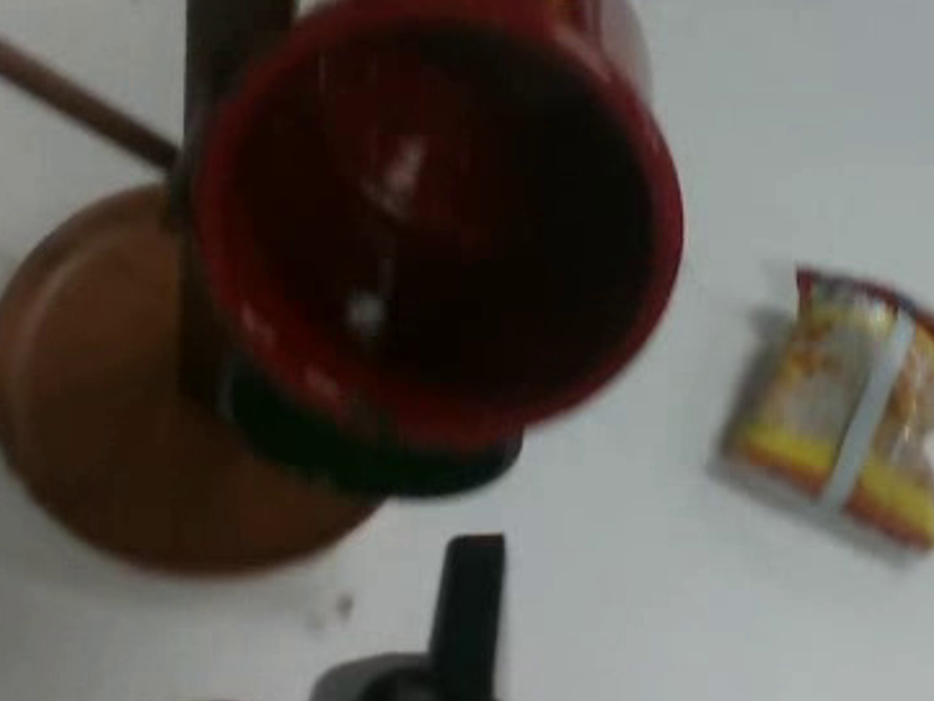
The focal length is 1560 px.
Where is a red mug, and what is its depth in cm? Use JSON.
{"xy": [438, 197], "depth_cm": 37.1}
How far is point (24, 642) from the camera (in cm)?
48.2
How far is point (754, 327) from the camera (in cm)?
59.3
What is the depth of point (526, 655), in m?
0.52
